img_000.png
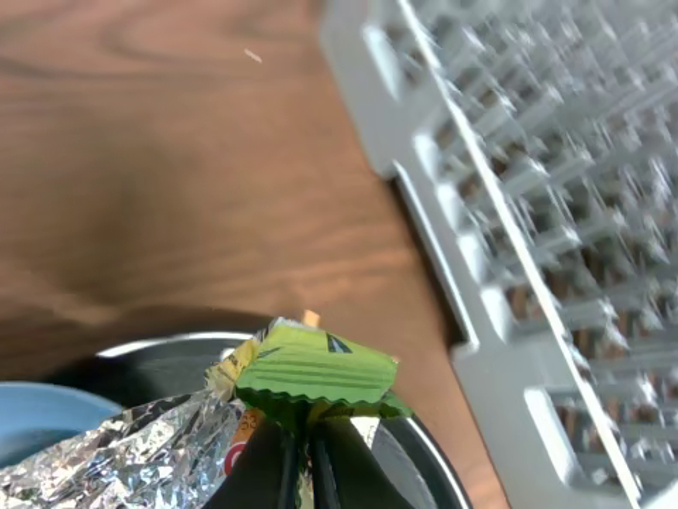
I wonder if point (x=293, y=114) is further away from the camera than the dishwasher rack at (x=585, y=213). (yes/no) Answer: no
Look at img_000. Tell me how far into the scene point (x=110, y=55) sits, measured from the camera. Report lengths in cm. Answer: about 33.5 centimeters
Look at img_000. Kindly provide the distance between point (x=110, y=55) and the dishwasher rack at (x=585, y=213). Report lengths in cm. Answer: about 43.8 centimeters
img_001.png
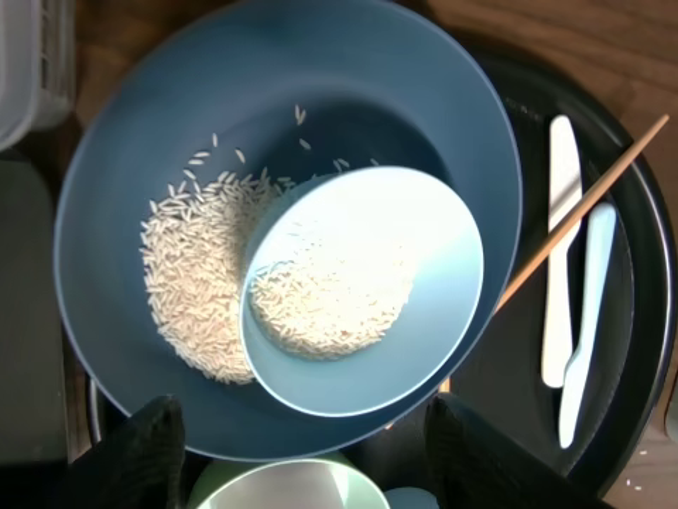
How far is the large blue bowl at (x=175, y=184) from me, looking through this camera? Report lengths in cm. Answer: about 20.1 centimeters
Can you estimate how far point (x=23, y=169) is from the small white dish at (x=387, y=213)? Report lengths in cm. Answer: about 17.2 centimeters
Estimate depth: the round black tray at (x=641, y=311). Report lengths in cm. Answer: about 32.5 centimeters
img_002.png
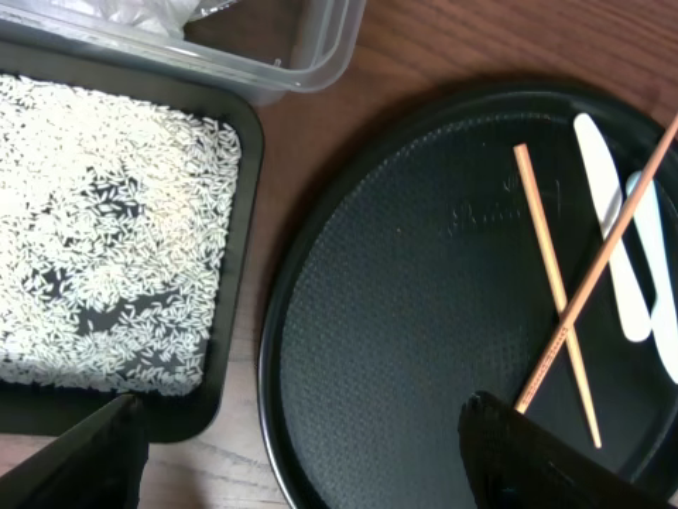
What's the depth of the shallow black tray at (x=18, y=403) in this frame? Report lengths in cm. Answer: about 24.1 centimeters
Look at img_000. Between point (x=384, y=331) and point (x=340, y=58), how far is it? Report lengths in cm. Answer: about 23.5 centimeters
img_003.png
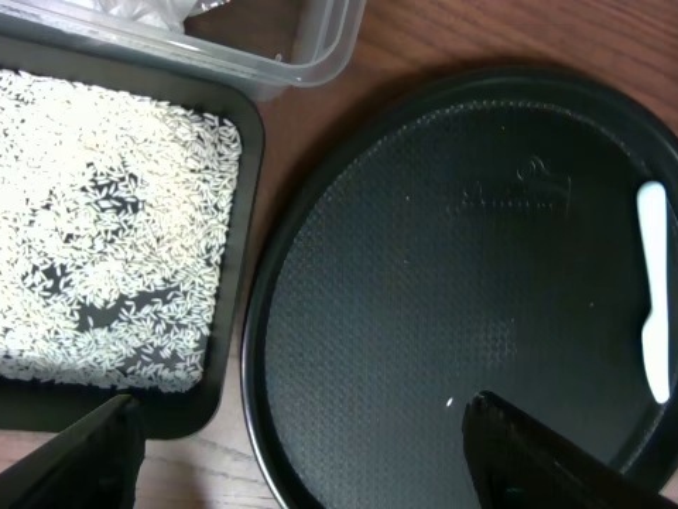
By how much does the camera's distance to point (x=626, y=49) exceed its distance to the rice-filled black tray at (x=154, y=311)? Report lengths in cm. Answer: about 6.7 centimeters
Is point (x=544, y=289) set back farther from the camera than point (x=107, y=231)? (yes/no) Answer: yes
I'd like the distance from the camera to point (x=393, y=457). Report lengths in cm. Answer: about 31.8 centimeters
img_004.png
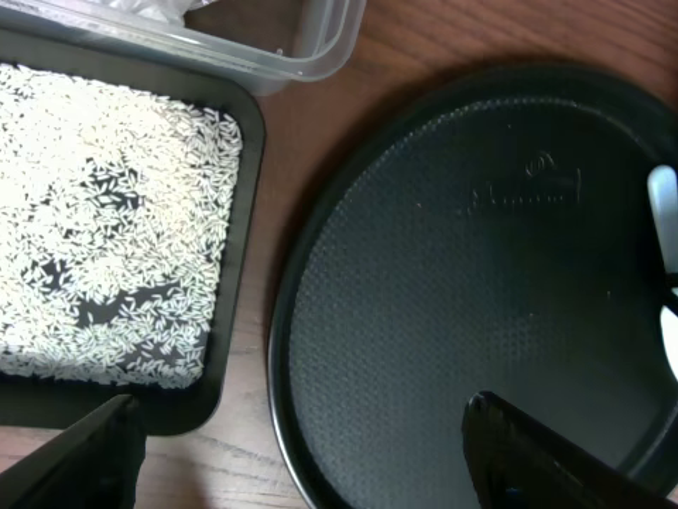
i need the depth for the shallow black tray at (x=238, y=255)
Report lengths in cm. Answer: about 26.7 centimeters
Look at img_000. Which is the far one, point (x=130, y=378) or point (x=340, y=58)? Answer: point (x=340, y=58)
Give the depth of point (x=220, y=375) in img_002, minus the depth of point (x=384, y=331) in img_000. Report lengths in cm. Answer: -7.6 centimeters
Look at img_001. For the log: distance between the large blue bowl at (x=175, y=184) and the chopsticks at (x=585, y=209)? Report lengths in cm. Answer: about 22.7 centimeters
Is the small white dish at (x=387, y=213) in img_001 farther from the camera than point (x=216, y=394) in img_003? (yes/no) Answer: no
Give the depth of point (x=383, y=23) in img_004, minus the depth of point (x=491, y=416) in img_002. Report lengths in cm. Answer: 19.2 centimeters
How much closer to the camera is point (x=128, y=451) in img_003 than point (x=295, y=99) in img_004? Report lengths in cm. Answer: 18.0 centimeters
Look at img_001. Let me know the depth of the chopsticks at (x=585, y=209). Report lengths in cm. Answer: about 27.4 centimeters
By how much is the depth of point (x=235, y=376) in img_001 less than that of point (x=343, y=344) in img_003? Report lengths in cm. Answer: 6.2 centimeters
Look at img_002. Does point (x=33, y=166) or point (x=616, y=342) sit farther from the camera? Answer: point (x=616, y=342)
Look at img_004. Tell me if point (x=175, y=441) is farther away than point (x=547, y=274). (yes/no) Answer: no
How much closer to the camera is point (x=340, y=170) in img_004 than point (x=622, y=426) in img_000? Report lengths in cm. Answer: 12.9 centimeters
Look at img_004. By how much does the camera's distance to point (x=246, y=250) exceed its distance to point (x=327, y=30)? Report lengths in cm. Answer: about 7.2 centimeters
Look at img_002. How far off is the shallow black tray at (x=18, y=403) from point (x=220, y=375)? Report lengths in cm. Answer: about 11.1 centimeters
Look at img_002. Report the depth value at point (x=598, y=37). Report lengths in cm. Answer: about 32.3 centimeters
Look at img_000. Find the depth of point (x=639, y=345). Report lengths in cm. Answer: about 41.8 centimeters
